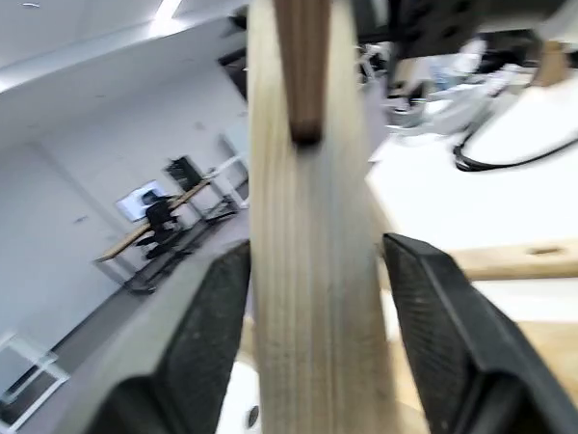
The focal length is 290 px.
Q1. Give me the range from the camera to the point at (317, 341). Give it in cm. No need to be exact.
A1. 8

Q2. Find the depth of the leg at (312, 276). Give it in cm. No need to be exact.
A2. 9

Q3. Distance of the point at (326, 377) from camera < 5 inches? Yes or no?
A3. yes

